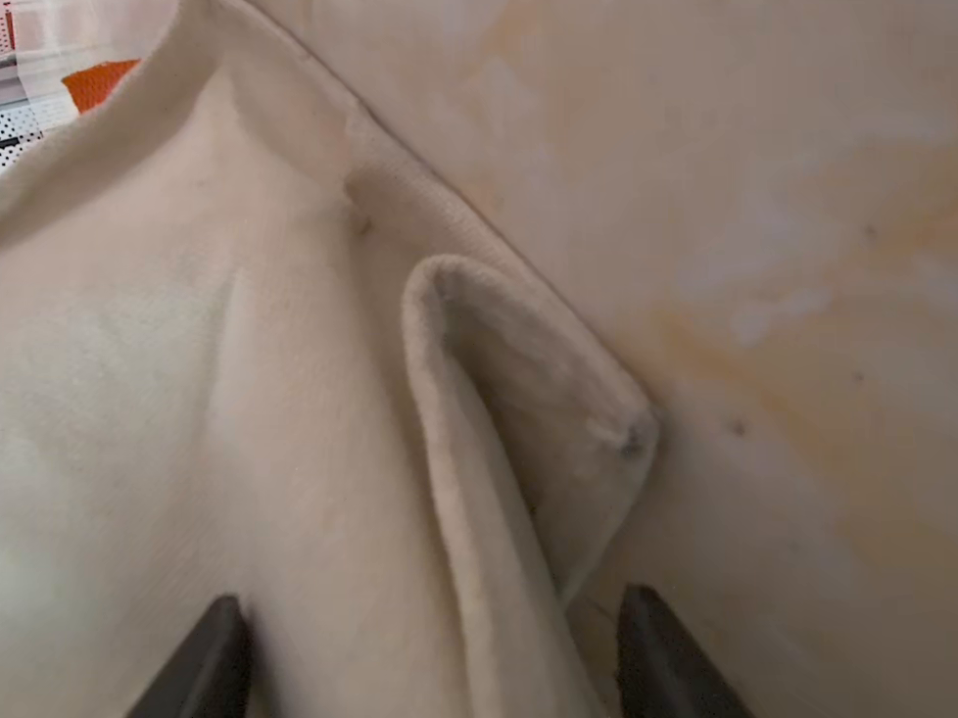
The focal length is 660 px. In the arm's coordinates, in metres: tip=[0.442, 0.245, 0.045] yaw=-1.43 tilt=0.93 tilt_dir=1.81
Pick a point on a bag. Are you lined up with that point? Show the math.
Bag: pixel (448, 505)
Where the gripper would land if lowered vertically: (420, 645)
Gap right in the picture ≈ 0.000 m
Gap up in the picture ≈ 0.024 m
Picture right, in the arm's axes = (cos(yaw), sin(yaw)) = (cos(-1.43), sin(-1.43)) = (0.140, -0.990)
Picture up, in the arm's axes = (-sin(yaw), cos(yaw)) = (0.990, 0.140)
Move = gap right · picture right + gap up · picture up = 0.000 · (0.140, -0.990) + 0.024 · (0.990, 0.140) = (0.024, 0.003) m
Target = tip + move = (0.442, 0.245) + (0.024, 0.003) = (0.466, 0.248) m
Length of the move = √(0.024² + 0.003²) = 0.024 m
Lined up (within 0.02 m)? 0.024 ≥ 0.02, so no
